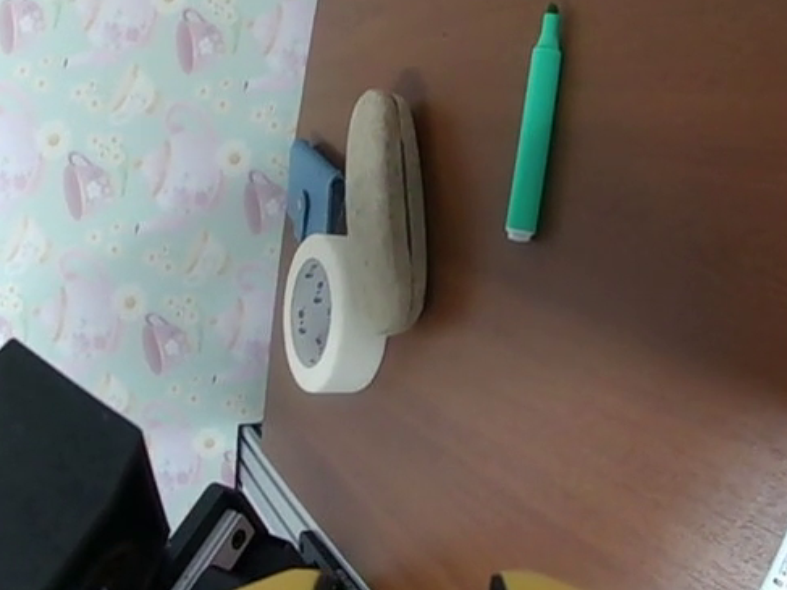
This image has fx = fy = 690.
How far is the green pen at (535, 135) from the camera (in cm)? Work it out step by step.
Actual size ≈ 12.2 cm
Opposite edges: (519, 242), (555, 5)
Apparent size = √((555 − 519)² + (242 − 5)²) = 240 px
Distance from the camera = focal length × actual size / apparent size = 690 × 12.2 / 240 = 35.1 cm
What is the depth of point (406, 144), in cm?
43.2
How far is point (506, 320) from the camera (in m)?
0.362
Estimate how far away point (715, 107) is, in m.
0.253
